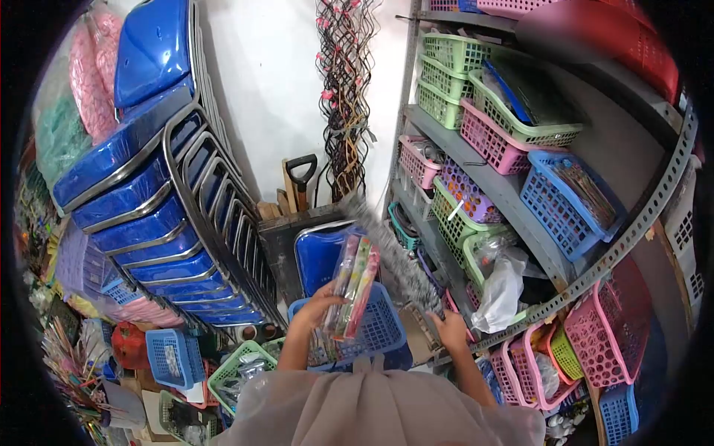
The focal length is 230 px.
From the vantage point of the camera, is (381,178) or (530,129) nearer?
(530,129)

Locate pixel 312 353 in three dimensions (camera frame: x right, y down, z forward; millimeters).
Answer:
(-199, 533, 793)

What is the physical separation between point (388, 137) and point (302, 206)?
1.823 feet

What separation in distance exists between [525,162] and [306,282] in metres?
0.932

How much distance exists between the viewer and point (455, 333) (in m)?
0.453

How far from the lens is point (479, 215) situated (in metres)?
0.661

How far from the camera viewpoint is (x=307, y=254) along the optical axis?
2.851 feet

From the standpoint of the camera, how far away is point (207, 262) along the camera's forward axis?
19.70 inches

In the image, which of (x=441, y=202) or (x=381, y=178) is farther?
(x=381, y=178)

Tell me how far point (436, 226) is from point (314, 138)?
69.8 cm

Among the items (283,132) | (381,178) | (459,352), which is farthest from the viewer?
(381,178)

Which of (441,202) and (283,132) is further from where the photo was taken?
(283,132)

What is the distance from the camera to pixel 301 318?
423mm

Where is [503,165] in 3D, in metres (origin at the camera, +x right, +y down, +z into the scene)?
(0.429, -0.170, 0.582)

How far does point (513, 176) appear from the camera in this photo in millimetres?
614

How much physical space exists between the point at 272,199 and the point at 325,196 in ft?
1.026

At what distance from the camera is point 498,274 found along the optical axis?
54.0 cm

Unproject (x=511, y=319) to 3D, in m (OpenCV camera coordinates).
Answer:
(0.399, 0.263, 0.473)

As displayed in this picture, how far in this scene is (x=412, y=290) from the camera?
0.481m

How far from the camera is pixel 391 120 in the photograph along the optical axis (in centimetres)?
103.7

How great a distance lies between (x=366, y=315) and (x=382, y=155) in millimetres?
822

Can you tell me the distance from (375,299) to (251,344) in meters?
0.722

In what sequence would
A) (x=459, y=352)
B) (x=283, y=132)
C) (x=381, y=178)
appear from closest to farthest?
(x=459, y=352)
(x=283, y=132)
(x=381, y=178)
